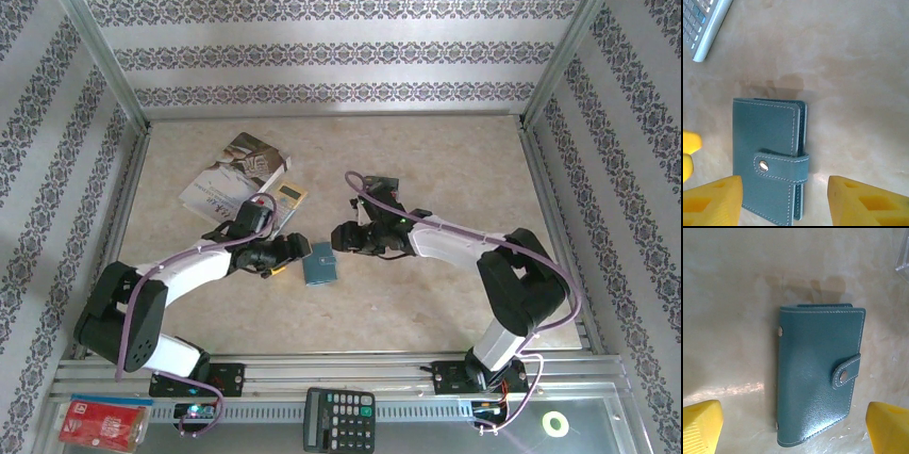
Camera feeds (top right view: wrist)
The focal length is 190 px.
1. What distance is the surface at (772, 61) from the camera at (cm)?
Approximately 16.7 centimetres
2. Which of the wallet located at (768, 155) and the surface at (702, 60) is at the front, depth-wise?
The wallet located at (768, 155)
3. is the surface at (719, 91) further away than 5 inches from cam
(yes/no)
Yes
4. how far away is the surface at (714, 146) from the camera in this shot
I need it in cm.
Approximately 22.1 centimetres
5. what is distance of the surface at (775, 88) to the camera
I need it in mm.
Approximately 167 millimetres
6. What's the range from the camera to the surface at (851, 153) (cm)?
Approximately 13.7 centimetres
